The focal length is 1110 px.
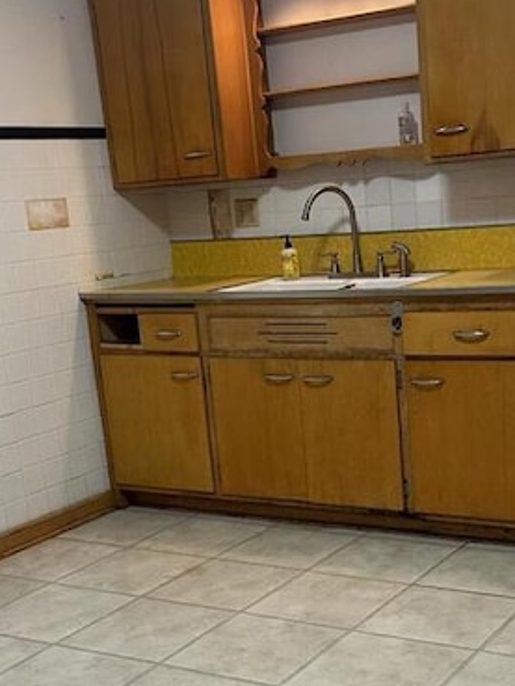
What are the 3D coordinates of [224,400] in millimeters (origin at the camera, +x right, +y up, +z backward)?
(-127, -226, -4270)

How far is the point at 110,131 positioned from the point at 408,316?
5.52 ft

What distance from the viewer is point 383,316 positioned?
3828 millimetres

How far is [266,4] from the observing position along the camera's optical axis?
4672 mm

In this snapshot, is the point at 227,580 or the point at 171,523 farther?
the point at 171,523

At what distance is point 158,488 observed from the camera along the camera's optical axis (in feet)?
15.0

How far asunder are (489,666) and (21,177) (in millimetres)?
2614

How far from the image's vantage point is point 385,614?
324 cm

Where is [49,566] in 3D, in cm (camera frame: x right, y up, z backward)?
(-76, -82, -404)

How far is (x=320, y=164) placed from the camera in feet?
15.0

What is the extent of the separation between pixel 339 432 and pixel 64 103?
1753mm

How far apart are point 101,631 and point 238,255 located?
2.01 m

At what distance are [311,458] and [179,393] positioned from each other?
0.64 m

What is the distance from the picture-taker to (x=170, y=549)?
4.11 m

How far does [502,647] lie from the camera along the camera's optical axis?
291 centimetres

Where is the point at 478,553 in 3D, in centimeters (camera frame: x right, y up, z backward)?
(76, -72, -370)

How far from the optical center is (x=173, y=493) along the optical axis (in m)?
4.54

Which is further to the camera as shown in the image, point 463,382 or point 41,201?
point 41,201

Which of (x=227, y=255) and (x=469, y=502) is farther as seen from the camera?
(x=227, y=255)

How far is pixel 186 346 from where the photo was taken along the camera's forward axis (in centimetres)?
435

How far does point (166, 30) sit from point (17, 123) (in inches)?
27.2
